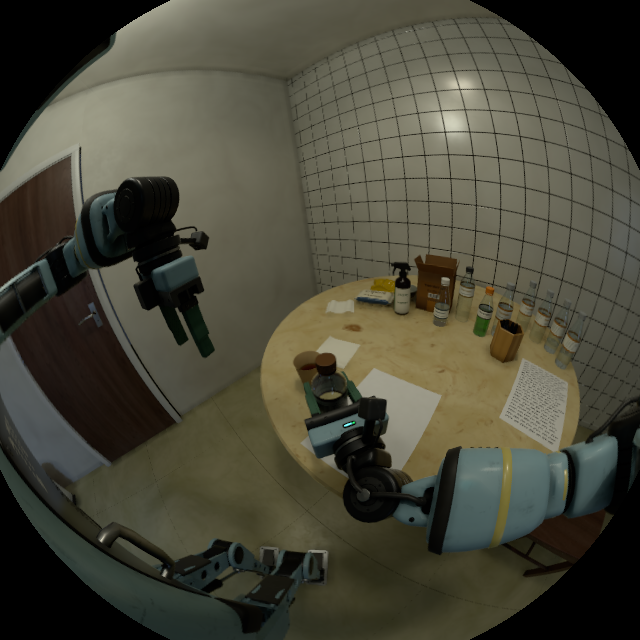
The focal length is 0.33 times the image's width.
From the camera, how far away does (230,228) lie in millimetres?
1286

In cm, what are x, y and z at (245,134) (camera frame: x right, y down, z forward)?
(-54.3, -135.2, 106.6)

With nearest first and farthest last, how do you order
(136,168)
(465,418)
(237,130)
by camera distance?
(465,418), (136,168), (237,130)

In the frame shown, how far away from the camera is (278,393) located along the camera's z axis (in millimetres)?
550

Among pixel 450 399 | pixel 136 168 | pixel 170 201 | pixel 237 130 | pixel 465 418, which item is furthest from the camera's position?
pixel 237 130

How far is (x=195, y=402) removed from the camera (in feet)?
4.63

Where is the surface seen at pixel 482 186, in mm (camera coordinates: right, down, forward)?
(846, -695, 722)

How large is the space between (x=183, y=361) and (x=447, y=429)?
155.4 centimetres

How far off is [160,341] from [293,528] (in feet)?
4.42

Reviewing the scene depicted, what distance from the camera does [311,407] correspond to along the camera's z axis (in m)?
0.31

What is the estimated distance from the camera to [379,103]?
0.80m

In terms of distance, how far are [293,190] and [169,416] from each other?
2.05 metres

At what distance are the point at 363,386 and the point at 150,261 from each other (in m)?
0.53

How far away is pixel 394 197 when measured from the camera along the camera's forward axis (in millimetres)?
1125

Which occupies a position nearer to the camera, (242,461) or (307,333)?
(307,333)

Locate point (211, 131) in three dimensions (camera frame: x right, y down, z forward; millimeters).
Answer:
(-731, -1269, 895)

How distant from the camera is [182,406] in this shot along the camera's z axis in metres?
1.33

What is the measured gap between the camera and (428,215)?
103.4 cm

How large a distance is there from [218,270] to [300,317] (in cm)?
80.9

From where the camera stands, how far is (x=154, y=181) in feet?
0.51

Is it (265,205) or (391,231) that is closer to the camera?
(391,231)

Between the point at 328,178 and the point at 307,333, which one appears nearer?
the point at 307,333

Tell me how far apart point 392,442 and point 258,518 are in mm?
942
